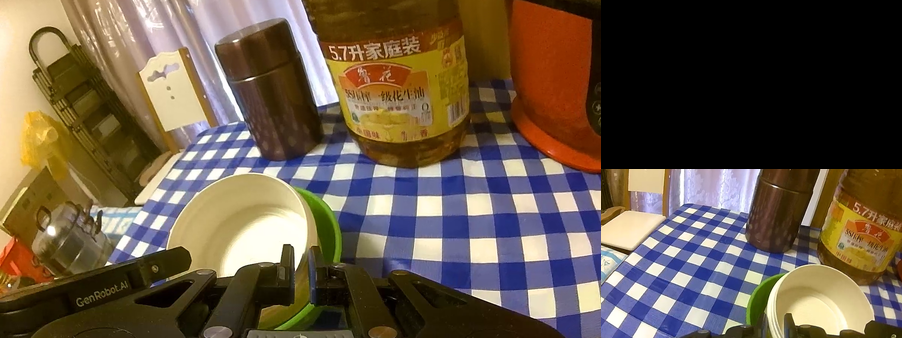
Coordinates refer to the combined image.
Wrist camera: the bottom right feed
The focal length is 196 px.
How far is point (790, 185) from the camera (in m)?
0.325
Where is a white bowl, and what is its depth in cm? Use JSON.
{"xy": [821, 303], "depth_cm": 22.1}
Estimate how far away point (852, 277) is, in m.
0.368
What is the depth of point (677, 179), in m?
1.192
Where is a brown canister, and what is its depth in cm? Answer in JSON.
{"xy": [782, 201], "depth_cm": 34.3}
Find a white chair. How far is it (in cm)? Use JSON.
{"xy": [647, 178], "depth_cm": 92.2}
